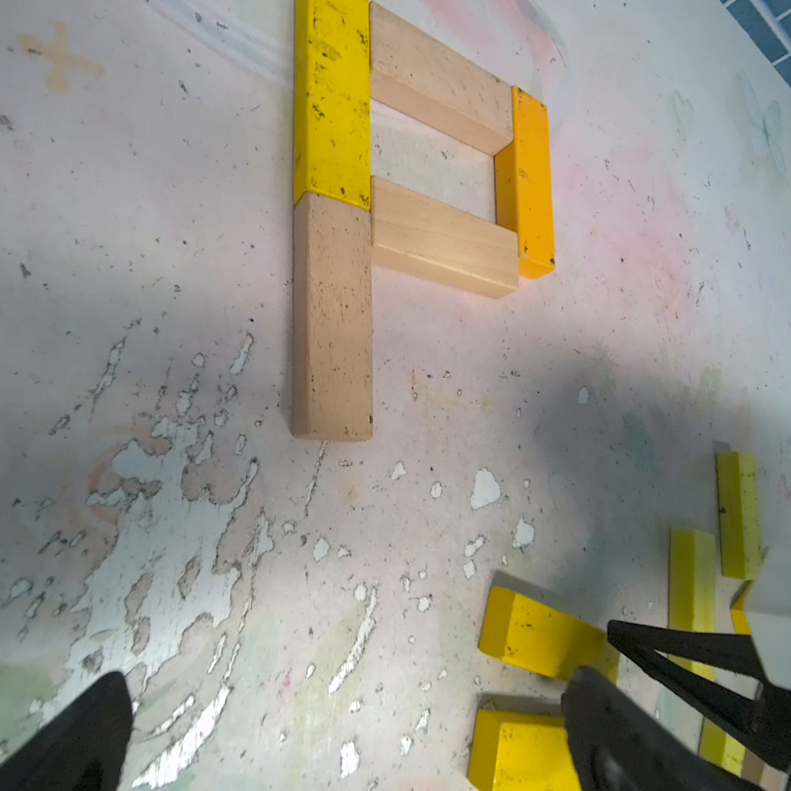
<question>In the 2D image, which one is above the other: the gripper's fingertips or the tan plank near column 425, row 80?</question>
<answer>the tan plank near column 425, row 80</answer>
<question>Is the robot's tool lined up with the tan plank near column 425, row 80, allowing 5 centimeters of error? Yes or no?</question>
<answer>no</answer>
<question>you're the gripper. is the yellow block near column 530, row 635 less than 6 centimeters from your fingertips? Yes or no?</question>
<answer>no</answer>
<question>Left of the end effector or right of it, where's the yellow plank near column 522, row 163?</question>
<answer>right</answer>
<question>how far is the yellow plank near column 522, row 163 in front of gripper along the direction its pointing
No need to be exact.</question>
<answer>21 centimeters</answer>
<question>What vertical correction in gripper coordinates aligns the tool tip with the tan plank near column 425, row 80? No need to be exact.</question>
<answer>13 centimeters up</answer>
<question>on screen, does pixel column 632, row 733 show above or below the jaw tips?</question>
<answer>below</answer>
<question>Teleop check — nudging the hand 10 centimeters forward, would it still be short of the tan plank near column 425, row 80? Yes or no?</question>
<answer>yes</answer>
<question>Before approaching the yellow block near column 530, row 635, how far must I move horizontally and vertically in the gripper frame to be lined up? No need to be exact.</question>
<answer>9 centimeters to the right, 9 centimeters down</answer>
